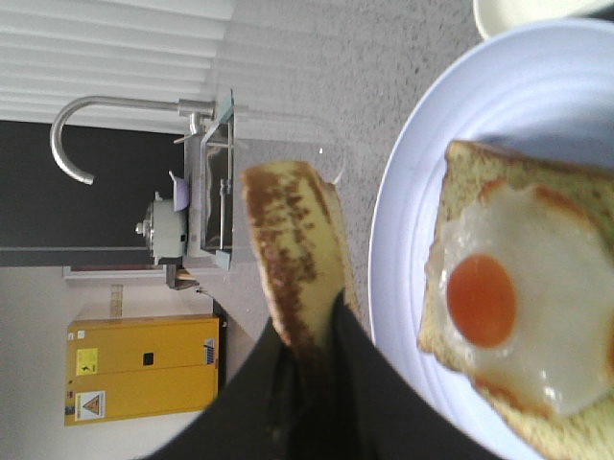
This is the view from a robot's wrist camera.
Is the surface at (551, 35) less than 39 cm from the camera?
Yep
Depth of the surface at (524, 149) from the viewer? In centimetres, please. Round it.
Its depth is about 23 cm.
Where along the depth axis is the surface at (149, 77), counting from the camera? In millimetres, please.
About 1369 mm.
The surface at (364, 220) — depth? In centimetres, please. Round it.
38 cm from the camera.
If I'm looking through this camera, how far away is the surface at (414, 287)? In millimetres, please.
The camera is 291 mm from the surface at (414, 287).
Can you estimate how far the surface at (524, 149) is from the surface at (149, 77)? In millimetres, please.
Roughly 1323 mm in a straight line.
